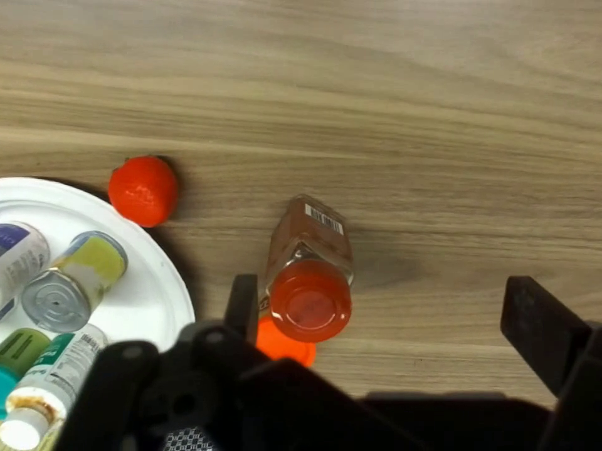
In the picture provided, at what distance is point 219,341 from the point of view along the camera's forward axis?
11.2 centimetres

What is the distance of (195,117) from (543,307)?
0.243 m

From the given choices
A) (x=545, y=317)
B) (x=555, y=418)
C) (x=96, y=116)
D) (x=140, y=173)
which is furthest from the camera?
(x=96, y=116)

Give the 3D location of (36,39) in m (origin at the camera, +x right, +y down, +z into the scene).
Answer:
(-0.167, -0.117, 0.289)

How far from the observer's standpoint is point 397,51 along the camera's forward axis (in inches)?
11.47

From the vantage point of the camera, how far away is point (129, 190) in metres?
0.285

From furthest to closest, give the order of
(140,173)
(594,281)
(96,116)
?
(594,281) → (96,116) → (140,173)

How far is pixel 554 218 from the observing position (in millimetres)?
336

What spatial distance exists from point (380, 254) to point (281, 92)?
0.457ft

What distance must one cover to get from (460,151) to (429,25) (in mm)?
85

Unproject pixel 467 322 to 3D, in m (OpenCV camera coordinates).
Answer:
(0.134, 0.078, 0.372)

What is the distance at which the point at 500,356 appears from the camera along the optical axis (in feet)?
1.266

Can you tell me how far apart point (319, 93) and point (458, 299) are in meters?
0.193

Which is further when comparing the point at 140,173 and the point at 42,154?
the point at 42,154

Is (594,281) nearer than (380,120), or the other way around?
(380,120)

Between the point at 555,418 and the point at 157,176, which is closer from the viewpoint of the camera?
the point at 555,418

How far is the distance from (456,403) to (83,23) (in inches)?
11.86

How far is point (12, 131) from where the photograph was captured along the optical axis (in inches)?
12.32

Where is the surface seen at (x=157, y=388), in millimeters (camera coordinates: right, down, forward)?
(-33, 37, 105)

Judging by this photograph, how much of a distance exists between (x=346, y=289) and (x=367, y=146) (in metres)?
0.117

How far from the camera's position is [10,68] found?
0.972 feet

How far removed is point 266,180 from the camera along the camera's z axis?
326 millimetres

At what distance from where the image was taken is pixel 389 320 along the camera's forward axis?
1.220 feet
